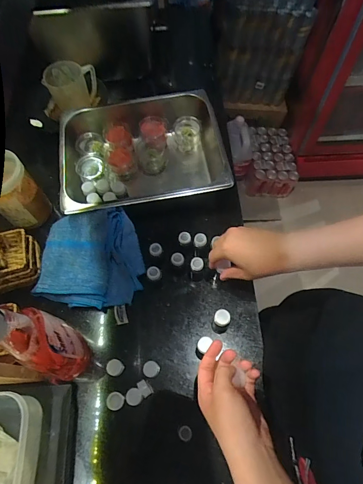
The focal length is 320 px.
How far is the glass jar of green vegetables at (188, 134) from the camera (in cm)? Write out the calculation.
Edge pixels: (187, 116), (187, 153)
Physical span ≈ 8.3 cm
Apparent span = 153 − 116 = 37 px
Depth = focal length × physical span ÷ apparent span = 320 × 8.3 ÷ 37 = 71.8 cm
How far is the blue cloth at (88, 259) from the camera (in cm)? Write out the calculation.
Edge pixels: (40, 268), (145, 268)
Physical span ≈ 19.1 cm
Apparent span = 145 − 40 = 105 px
Depth = focal length × physical span ÷ apparent span = 320 × 19.1 ÷ 105 = 58.2 cm
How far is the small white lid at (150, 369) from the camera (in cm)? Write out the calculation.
Edge pixels: (151, 360), (151, 378)
Physical span ≈ 3.0 cm
Apparent span = 378 − 360 = 18 px
Depth = focal length × physical span ÷ apparent span = 320 × 3.0 ÷ 18 = 53.3 cm
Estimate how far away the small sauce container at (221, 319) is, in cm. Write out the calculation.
Edge pixels: (221, 308), (221, 333)
Physical span ≈ 4.2 cm
Apparent span = 333 − 308 = 25 px
Depth = focal length × physical span ÷ apparent span = 320 × 4.2 ÷ 25 = 53.8 cm
